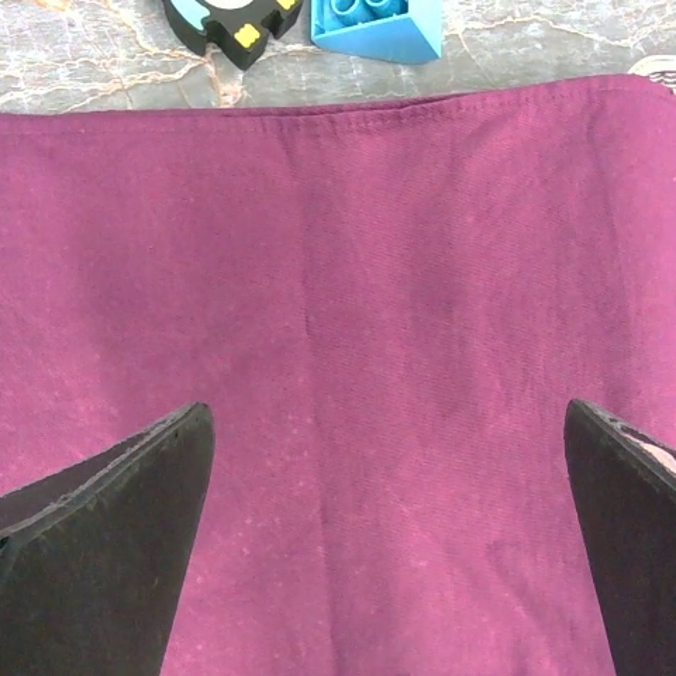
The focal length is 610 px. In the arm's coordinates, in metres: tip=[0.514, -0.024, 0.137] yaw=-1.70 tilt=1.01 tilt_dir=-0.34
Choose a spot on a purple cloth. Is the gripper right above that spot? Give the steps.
Purple cloth: pixel (386, 273)
Going straight down, the gripper lands at: (303, 407)
Gap right in the image ≈ 0.032 m
Gap up in the image ≈ 0.056 m
Image right, in the arm's axes = (cos(yaw), sin(yaw)) = (cos(-1.70), sin(-1.70)) = (-0.129, -0.992)
Image up, in the arm's axes = (-sin(yaw), cos(yaw)) = (0.992, -0.129)
Move = gap right × image right + gap up × image up = 0.032 × (-0.129, -0.992) + 0.056 × (0.992, -0.129) = (0.051, -0.039) m
Target = tip + move = (0.514, -0.024) + (0.051, -0.039) = (0.565, -0.063) m
Distance to move = √(0.051² + (-0.039)²) = 0.064 m
Lined up (within 0.02 m)? 0.064 ≥ 0.02, so no
